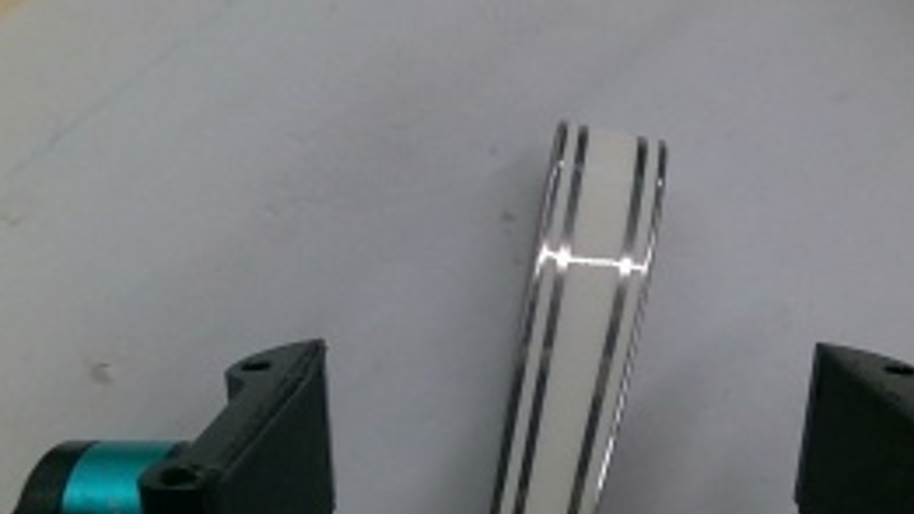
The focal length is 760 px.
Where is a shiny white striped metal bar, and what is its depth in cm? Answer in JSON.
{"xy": [604, 187], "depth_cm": 12.0}
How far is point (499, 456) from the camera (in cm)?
12.0
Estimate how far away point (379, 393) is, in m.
0.12
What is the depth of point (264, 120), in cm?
13.4
